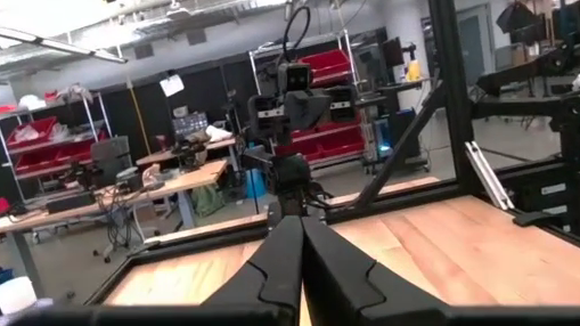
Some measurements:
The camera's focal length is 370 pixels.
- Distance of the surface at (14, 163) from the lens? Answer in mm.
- That's 4623 millimeters.
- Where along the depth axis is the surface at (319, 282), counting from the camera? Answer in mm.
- I'd estimate 82 millimeters.
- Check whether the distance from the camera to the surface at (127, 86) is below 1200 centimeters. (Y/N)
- Y
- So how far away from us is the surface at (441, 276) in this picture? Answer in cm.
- About 49.5 centimeters from the camera.
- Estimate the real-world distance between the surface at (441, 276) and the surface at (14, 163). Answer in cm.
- About 563.9 centimeters apart.
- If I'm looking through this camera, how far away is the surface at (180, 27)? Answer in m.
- The depth is 4.830 meters.
